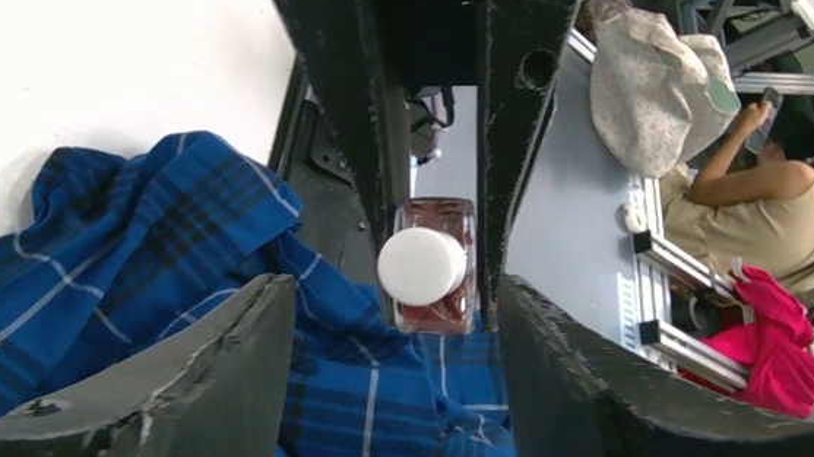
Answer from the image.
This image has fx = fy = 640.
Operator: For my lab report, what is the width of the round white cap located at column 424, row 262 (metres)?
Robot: Around 0.022 metres, I'd say.
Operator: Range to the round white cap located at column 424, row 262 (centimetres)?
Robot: That's 15.3 centimetres.
